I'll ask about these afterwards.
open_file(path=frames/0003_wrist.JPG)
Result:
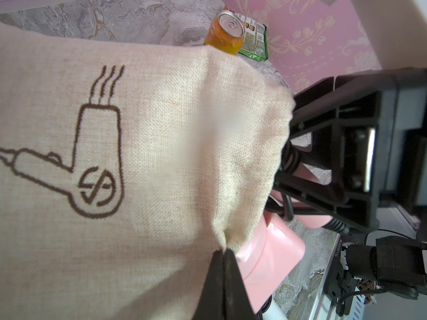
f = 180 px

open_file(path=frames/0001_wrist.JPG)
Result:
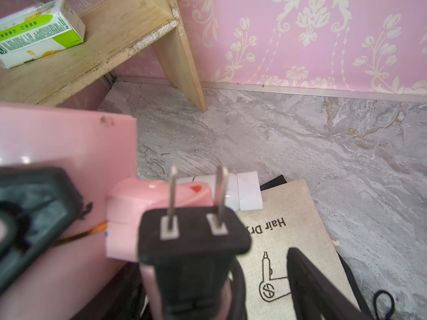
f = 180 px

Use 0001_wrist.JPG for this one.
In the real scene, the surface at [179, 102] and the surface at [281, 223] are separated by 381 mm, point to point.
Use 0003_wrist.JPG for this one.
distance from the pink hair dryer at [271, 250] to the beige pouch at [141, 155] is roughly 97 mm
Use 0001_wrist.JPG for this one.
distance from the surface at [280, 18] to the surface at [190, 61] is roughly 199 mm
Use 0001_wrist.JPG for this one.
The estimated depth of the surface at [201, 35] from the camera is 426 mm.
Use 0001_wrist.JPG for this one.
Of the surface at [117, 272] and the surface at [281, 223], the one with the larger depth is the surface at [281, 223].
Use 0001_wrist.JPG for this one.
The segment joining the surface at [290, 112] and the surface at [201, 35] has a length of 274 mm.
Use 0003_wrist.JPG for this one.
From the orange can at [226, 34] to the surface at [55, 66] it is 276 mm.
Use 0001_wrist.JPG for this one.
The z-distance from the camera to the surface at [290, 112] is 426 mm.
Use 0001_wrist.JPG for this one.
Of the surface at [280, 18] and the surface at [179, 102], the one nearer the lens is the surface at [280, 18].
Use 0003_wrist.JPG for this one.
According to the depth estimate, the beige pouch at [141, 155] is 93 mm from the camera.
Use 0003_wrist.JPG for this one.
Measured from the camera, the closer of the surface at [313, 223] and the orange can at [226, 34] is the surface at [313, 223].
